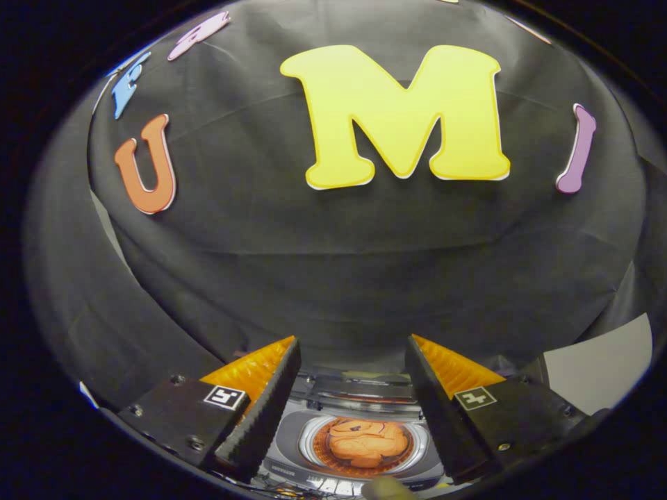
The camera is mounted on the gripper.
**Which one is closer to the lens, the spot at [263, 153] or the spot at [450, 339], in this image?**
The spot at [263, 153]

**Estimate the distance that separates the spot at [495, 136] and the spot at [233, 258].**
Around 0.691 m

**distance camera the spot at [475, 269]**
Around 0.474 m

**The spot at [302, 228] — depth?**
Around 0.478 m

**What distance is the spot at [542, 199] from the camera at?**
Around 0.325 m

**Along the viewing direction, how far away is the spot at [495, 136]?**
Around 0.276 m

